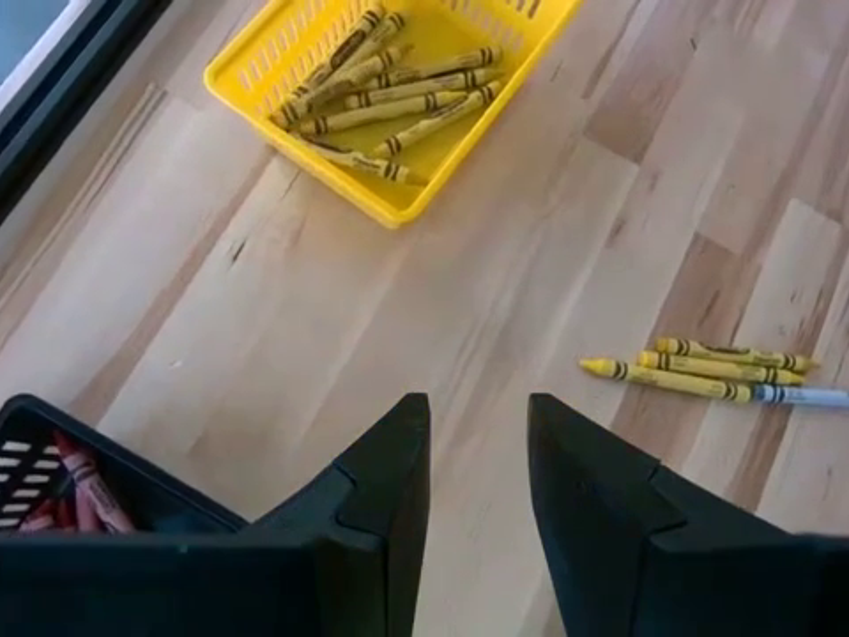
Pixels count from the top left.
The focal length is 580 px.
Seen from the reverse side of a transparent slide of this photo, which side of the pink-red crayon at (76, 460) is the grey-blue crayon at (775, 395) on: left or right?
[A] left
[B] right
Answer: A
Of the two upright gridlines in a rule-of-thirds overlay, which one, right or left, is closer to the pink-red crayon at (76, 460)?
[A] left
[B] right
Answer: A
